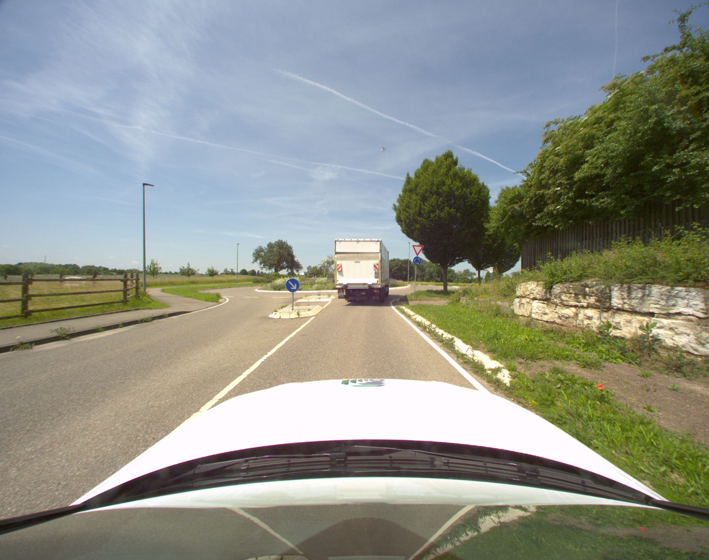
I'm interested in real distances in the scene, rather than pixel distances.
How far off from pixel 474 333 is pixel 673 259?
3.34 meters

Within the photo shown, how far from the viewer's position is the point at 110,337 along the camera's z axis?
7.37m

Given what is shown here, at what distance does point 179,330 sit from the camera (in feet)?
26.6

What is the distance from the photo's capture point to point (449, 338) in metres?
5.74

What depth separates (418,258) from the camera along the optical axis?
18.5m

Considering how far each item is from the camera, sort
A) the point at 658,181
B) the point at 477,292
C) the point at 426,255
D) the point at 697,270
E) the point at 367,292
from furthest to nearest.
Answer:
the point at 426,255 > the point at 367,292 > the point at 477,292 > the point at 658,181 > the point at 697,270

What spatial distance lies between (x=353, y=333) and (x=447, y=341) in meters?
2.52

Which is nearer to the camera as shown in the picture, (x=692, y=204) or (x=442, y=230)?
(x=692, y=204)

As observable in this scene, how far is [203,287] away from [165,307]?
29.1m

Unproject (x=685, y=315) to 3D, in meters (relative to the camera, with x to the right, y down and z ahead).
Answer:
(4.90, 0.55, 3.98)

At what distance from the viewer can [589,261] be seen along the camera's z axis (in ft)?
20.1

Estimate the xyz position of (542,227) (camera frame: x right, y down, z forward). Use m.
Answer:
(7.09, -1.95, 10.26)

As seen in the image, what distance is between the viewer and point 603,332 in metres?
4.98

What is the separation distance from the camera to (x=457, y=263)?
19979mm

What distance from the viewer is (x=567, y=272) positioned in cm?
647

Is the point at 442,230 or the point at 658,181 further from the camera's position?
the point at 442,230

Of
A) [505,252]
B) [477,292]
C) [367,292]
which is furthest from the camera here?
[505,252]

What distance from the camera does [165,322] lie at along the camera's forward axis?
980cm

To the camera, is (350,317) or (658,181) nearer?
(658,181)

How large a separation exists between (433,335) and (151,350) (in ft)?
21.3

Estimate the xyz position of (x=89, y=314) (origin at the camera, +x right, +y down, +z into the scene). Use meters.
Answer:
(-10.09, 1.31, 9.89)

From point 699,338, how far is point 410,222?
16093mm

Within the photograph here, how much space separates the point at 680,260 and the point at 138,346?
10.7 m
